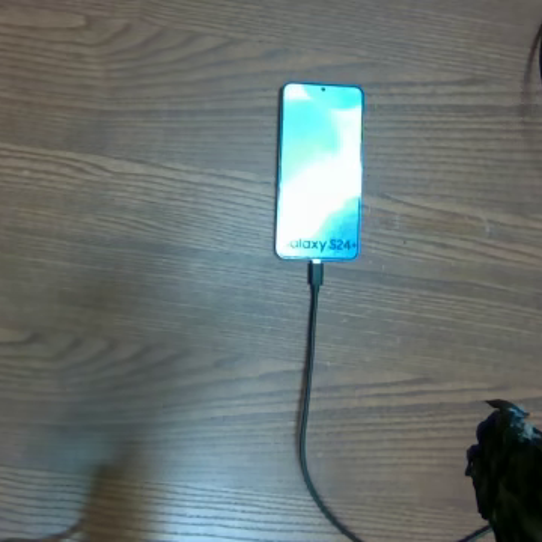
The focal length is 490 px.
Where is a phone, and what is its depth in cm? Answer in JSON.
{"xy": [322, 107], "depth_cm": 43.7}
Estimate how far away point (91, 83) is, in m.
0.432
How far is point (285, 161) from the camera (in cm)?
43.7
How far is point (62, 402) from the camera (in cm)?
43.2
